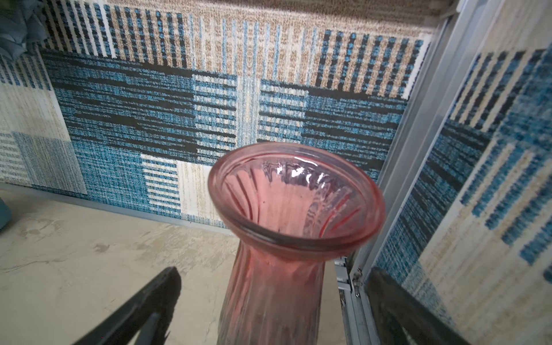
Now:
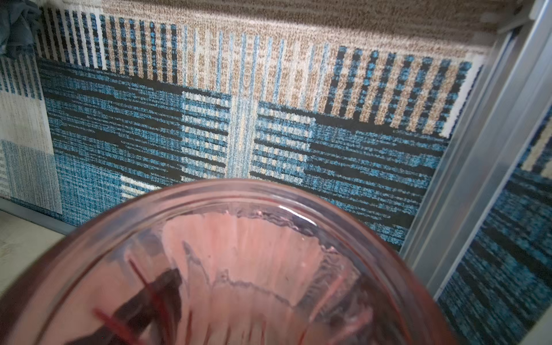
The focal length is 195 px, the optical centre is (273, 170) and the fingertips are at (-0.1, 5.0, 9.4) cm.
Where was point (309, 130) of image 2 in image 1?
[303, 101]
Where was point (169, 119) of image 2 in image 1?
[182, 100]
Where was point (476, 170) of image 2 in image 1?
[422, 122]
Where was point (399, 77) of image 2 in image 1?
[372, 54]
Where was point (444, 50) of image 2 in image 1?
[404, 31]
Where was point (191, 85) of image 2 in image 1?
[200, 68]
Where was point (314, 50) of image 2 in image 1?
[305, 34]
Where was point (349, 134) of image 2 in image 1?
[335, 102]
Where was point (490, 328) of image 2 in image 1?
[425, 222]
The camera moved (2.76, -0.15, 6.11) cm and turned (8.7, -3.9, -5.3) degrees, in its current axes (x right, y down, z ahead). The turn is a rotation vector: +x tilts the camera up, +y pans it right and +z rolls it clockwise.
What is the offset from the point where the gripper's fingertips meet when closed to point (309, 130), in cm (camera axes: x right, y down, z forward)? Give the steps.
Match in image 1: (303, 101)
Lens distortion: small
Without the rotation = (303, 101) rotated by (-8.7, 3.9, 5.3) degrees = (320, 136)
Disparity in x = 320 − 309 = 11 px
Pixels from centre = 320 − 273 = 47 px
Depth = (focal length × move right − pixels from centre × move ahead) / disparity = (195 × 2.76 − 47 × 6.11) / 11 = (538.2 − 287.17) / 11 = 251.03 / 11 = 22.8 cm
Right of the camera ≈ 4.2 cm
Down from the camera ≈ -4.4 cm
Offset = (right, down, depth) − fingertips = (4.2, -4.4, 22.8) − (-0.1, 5.0, 9.4) = (4.3, -9.4, 13.4) cm
Between the fingers? no
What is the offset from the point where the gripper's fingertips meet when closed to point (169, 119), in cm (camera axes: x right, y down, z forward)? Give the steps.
Match in image 1: (182, 100)
Lens distortion: small
Without the rotation = (182, 100) rotated by (-8.7, 3.9, 5.3) degrees = (206, 126)
Disparity in x = 206 − 169 = 37 px
Pixels from centre = 206 − 273 = -67 px
Depth = (focal length × move right − pixels from centre × move ahead) / disparity = (195 × 2.76 − (-67) × 6.11) / 37 = (538.2 − (-409.37)) / 37 = 947.57 / 37 = 25.6 cm
Right of the camera ≈ -13.6 cm
Down from the camera ≈ -6.2 cm
Offset = (right, down, depth) − fingertips = (-13.6, -6.2, 25.6) − (-0.1, 5.0, 9.4) = (-13.5, -11.2, 16.2) cm
Between the fingers? no
